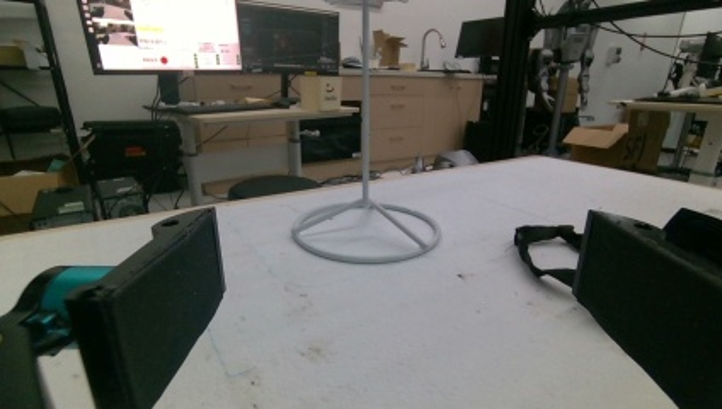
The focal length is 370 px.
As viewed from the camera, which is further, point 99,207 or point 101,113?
point 101,113

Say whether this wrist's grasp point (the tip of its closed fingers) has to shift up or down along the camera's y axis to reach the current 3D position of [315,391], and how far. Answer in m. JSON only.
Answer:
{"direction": "down", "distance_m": 0.079}

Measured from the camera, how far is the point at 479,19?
11.906 ft

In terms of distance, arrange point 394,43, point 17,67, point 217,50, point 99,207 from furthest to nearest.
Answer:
1. point 394,43
2. point 17,67
3. point 217,50
4. point 99,207

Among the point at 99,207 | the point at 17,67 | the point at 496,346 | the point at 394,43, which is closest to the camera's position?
the point at 496,346

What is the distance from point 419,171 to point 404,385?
265.7 centimetres

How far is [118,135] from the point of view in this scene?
2309 millimetres

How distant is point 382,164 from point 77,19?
233.6cm

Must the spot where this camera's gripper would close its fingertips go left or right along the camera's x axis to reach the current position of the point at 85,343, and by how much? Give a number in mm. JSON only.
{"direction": "left", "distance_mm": 52}

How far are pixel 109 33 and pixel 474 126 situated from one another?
2.766 metres

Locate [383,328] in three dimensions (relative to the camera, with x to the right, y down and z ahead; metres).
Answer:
(0.013, 0.072, 0.214)

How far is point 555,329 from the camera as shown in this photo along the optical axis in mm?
213

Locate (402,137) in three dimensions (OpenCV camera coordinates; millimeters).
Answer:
(358, -580, 3213)

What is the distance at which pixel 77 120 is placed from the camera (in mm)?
2504

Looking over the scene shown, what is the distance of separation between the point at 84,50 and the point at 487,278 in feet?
10.093

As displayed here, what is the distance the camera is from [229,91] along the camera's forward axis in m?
2.388

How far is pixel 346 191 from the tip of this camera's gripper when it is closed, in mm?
355

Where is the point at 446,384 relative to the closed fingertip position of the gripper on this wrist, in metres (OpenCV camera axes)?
(0.031, 0.078, 0.061)

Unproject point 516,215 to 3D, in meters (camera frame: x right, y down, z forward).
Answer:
(0.166, 0.012, 0.396)

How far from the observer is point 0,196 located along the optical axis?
1802 millimetres

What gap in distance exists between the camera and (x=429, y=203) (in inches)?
16.88

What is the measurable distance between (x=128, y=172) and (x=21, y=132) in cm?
57.4

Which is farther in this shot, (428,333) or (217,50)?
(217,50)

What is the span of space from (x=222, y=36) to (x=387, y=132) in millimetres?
1717

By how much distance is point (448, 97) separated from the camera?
333.9cm

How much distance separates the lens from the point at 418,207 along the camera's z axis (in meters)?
0.416

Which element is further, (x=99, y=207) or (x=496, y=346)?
(x=99, y=207)
